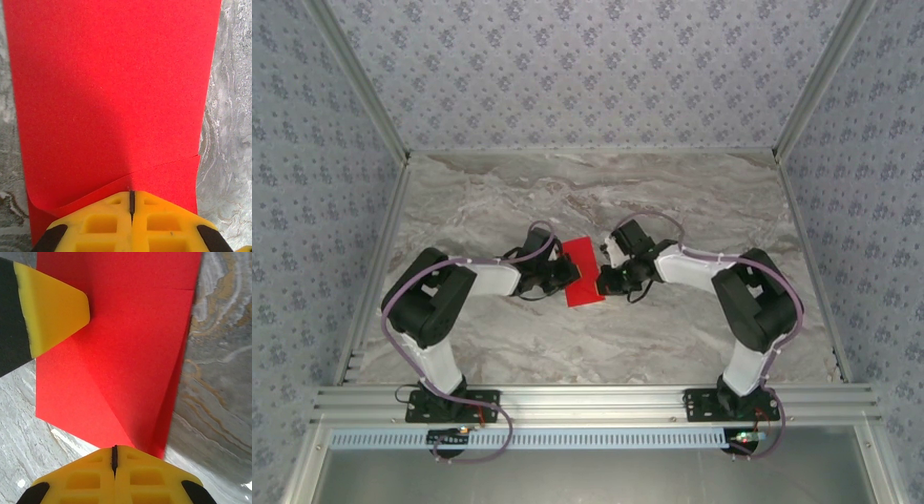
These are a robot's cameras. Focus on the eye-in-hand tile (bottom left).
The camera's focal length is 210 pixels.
the point at (15,347) camera range (cm): 8.0
the paper at (122,344) distance to camera (cm): 10.5
the point at (60,311) distance to camera (cm): 9.0
